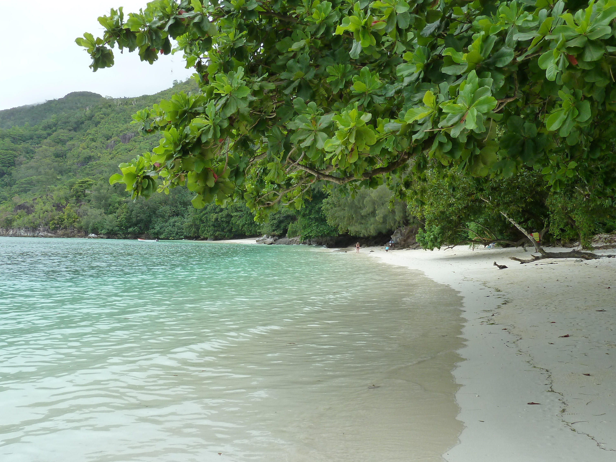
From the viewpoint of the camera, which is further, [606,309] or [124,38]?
[606,309]

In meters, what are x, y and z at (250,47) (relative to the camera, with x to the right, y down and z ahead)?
(-0.62, -1.99, 5.00)

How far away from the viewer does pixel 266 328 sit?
27.4ft

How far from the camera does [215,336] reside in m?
7.69

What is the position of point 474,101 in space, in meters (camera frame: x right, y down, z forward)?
(0.93, -0.72, 2.53)

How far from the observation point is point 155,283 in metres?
17.2

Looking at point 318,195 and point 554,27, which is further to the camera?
point 318,195

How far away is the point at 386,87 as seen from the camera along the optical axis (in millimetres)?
3864

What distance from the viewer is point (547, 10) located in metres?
2.66

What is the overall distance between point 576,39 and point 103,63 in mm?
4669

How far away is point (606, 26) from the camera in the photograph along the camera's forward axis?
2.13 meters

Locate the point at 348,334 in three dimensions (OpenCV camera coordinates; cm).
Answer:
(67, 173, 759)

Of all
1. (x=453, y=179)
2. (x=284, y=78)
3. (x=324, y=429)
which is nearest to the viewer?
(x=324, y=429)

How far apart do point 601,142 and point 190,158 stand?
5271mm

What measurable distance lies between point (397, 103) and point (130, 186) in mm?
2380

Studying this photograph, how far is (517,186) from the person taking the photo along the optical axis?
60.9 feet

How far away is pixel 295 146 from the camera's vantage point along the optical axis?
4379 millimetres

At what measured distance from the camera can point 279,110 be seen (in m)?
4.48

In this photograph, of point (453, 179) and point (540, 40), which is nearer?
point (540, 40)

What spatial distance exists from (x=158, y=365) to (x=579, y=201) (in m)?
15.8

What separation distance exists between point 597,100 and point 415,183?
7782 millimetres

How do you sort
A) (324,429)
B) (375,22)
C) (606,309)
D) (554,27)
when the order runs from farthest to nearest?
(606,309) > (324,429) > (375,22) > (554,27)

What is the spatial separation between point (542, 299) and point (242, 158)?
7.89 m
